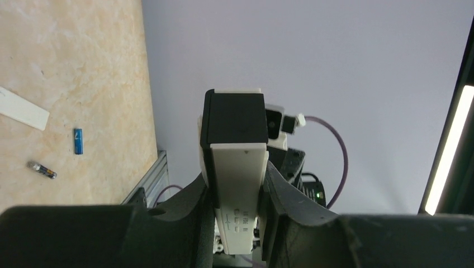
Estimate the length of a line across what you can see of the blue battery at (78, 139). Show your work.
Physical size: about 4.3 cm
Opposite edges: (78, 128), (78, 154)
Size in the image = 154 - 128 = 26 px
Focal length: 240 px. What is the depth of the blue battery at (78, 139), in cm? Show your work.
Distance from the camera = focal length * physical size / size in the image = 240 * 4.3 / 26 = 39.7 cm
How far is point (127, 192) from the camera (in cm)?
57.8
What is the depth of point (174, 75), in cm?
75.6
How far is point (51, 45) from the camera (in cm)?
34.1
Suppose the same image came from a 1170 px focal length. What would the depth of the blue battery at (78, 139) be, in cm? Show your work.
Distance from the camera = focal length * physical size / size in the image = 1170 * 4.3 / 26 = 193.5 cm
